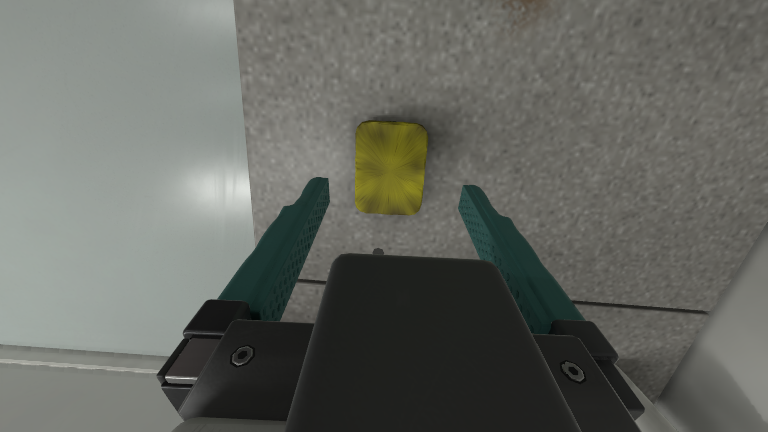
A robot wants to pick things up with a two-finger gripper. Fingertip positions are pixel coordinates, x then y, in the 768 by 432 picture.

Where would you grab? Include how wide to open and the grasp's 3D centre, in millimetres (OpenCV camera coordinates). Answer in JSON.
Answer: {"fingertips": [[347, 164], [432, 169]], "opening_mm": 87, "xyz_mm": [6, -51, 279]}

